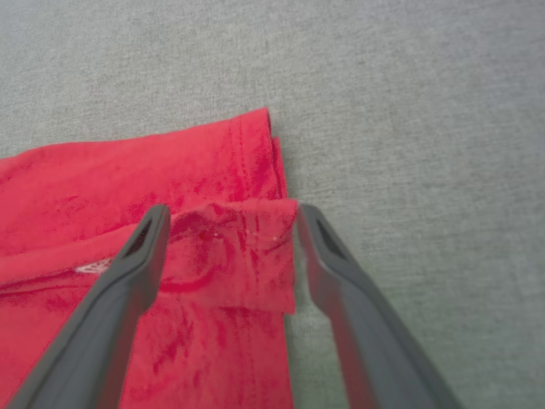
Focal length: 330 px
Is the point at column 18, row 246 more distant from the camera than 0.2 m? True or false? False
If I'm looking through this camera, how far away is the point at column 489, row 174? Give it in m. Around 0.141 m
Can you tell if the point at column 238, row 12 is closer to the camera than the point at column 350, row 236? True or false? False
